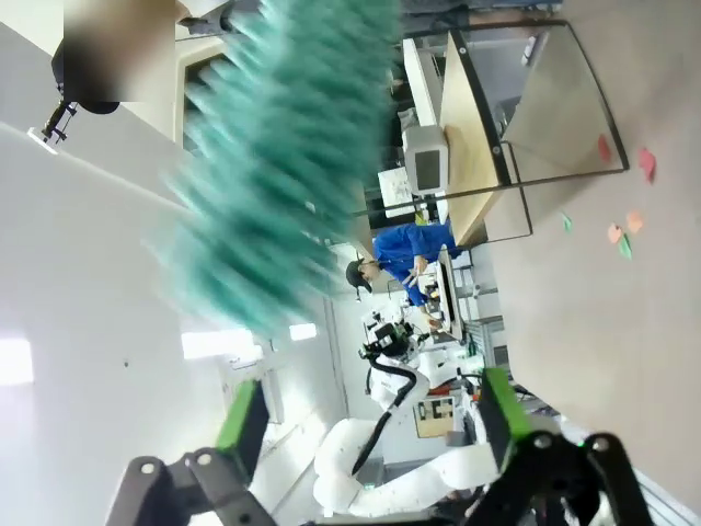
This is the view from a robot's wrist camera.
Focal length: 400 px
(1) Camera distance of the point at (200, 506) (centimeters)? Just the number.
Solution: 8.8
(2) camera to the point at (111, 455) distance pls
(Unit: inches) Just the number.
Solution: 62.4
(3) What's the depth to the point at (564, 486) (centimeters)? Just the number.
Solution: 7.7
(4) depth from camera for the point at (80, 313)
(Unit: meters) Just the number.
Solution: 1.670
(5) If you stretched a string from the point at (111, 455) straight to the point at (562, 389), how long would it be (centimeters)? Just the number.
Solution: 201.0
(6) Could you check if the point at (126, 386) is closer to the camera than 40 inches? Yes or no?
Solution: No
